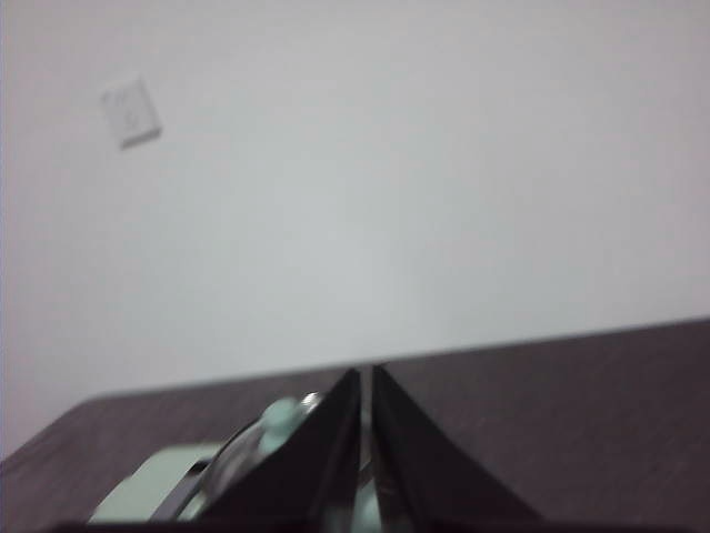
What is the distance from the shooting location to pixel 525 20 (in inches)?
25.85

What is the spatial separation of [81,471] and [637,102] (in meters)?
0.970

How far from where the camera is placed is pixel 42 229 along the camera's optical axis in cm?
94.9

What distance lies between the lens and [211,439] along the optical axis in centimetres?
77.7

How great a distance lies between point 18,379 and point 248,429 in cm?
89.2

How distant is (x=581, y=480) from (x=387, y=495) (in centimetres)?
49.2

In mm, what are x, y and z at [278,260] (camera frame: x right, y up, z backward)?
(-131, 10, -855)

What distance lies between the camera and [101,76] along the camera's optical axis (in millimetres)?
830

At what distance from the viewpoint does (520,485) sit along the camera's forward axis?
0.520m

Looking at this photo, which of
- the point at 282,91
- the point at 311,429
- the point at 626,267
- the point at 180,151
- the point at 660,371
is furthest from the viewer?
the point at 180,151

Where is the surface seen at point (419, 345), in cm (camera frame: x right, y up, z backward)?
(10.9, -13.4, -84.4)

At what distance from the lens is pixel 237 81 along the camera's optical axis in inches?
30.65

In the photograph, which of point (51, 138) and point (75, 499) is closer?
point (75, 499)

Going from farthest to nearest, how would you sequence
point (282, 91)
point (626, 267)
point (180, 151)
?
point (180, 151) > point (282, 91) > point (626, 267)

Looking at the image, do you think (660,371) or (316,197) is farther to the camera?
(316,197)

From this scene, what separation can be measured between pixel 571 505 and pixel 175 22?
32.68 inches

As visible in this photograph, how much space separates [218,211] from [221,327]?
0.219 metres

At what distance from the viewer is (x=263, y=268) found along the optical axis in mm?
867

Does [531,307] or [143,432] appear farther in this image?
[143,432]

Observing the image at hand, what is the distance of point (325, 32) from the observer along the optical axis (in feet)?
2.384

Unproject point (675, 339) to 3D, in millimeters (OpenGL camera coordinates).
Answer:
(436, -99, -680)

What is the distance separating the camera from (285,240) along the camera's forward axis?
0.840m

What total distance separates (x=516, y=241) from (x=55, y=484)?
798mm
